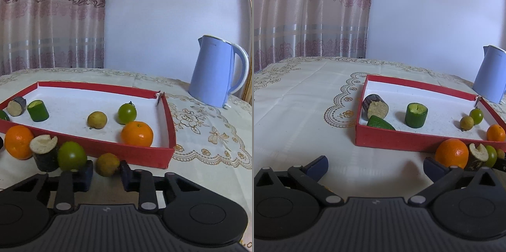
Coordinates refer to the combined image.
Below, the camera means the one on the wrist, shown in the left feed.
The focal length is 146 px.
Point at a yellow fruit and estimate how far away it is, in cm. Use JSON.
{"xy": [97, 120], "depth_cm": 22.0}
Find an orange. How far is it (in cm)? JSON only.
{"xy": [18, 141], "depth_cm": 15.3}
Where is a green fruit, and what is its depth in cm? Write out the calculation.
Position in the image: (127, 113)
Endpoints: (116, 118), (135, 108)
Size in pixels = sqrt((135 - 116)^2 + (118 - 108)^2) = 21 px
True size ≈ 3.6 cm
Depth = focal length * true size / size in pixels = 146 * 3.6 / 21 = 25.0 cm
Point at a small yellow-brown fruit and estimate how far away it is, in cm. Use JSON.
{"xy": [107, 163], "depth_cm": 15.0}
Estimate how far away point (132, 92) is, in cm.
31.2
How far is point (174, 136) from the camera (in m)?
0.172
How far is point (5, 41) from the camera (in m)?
0.645
